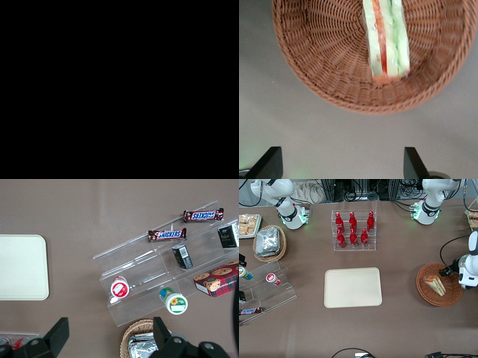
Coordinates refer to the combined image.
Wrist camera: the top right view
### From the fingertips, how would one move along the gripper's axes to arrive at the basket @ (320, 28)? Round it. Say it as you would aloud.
six centimetres to the left, then eleven centimetres up, then twenty-three centimetres forward

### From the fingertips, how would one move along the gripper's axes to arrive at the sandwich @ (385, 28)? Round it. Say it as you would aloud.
four centimetres to the right, then ten centimetres up, then twelve centimetres forward

